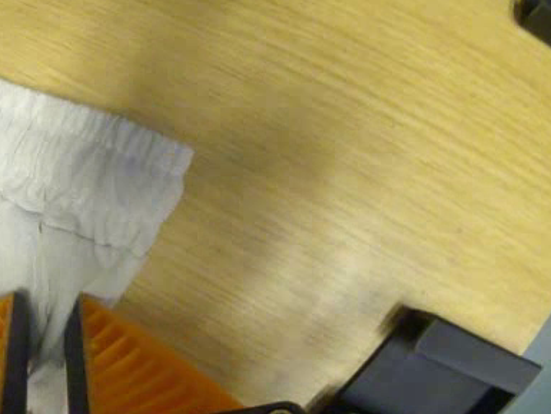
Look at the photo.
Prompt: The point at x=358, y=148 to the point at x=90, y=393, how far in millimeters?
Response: 124 mm.

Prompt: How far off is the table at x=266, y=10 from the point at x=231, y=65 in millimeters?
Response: 31 mm.

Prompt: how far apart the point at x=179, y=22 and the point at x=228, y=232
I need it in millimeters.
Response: 92 mm.

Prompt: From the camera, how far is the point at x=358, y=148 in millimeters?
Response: 169 mm.

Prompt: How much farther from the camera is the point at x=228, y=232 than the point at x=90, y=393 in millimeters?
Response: 65 mm.

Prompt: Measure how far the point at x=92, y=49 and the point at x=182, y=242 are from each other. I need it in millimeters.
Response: 91 mm.

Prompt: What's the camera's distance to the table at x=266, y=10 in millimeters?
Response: 168 mm.

